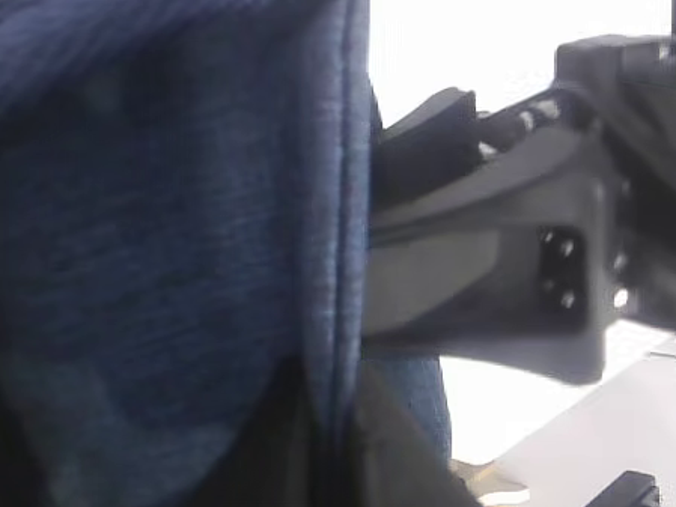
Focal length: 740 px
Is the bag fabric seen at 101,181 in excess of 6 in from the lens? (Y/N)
N

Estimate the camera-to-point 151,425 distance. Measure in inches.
Roughly 4.7 in

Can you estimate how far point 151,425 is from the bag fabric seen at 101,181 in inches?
Roughly 1.6 in

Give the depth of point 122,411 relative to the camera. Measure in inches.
Roughly 4.6 in

